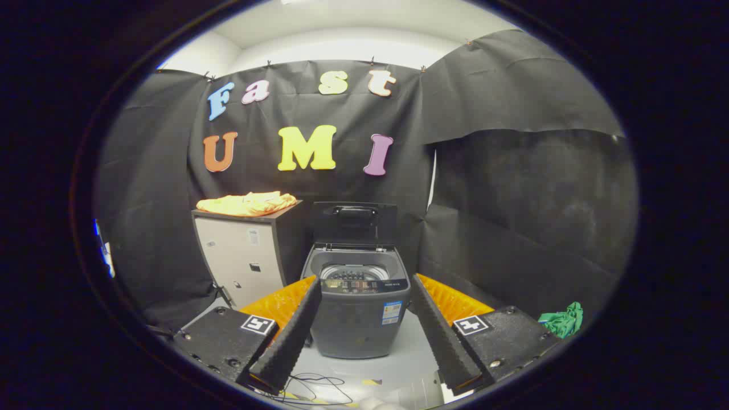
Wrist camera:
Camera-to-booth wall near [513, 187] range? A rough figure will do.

approximately 0.58 m

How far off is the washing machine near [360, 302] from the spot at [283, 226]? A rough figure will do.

approximately 0.40 m

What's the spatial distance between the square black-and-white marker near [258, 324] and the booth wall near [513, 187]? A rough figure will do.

approximately 0.84 m

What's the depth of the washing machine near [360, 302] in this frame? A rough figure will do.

approximately 0.54 m

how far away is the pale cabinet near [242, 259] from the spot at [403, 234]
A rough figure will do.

approximately 1.02 m

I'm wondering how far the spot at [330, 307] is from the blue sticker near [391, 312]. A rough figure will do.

approximately 0.23 m

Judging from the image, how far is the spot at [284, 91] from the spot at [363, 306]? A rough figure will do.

approximately 1.51 m

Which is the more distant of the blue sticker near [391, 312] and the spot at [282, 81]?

the spot at [282, 81]

